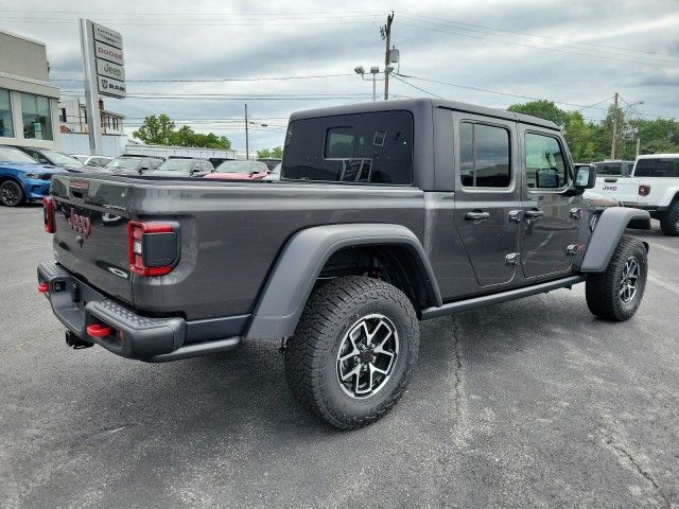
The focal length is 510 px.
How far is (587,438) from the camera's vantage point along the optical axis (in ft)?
9.04

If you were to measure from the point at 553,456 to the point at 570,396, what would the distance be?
2.64 feet

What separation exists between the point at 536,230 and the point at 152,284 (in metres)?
2.89

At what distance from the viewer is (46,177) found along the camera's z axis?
1285 centimetres

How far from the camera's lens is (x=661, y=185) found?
11.5 metres

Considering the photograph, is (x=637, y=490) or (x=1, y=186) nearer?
(x=637, y=490)

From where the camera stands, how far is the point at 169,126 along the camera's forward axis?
7988cm

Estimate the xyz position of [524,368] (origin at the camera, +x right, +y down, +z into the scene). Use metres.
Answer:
(1.36, 0.84, 3.72)

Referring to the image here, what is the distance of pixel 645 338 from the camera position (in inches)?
175

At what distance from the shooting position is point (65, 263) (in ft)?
10.1

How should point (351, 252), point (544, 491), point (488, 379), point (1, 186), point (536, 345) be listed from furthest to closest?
point (1, 186), point (536, 345), point (488, 379), point (351, 252), point (544, 491)

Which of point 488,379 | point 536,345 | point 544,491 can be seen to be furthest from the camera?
point 536,345

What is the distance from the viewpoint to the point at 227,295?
2.34 m

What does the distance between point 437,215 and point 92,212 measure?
193 centimetres

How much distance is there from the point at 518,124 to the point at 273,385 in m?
2.62

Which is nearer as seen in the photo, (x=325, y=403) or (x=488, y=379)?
(x=325, y=403)

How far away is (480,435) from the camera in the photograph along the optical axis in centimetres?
278

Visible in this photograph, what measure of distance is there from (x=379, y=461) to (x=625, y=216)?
341 cm

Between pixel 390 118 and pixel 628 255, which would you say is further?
pixel 628 255

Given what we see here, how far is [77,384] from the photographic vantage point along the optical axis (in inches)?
131

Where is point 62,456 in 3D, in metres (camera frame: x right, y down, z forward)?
(-1.38, 1.00, 2.52)

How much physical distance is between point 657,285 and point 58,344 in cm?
685

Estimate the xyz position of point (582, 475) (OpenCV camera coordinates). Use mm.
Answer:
(1162, 1056, 2422)
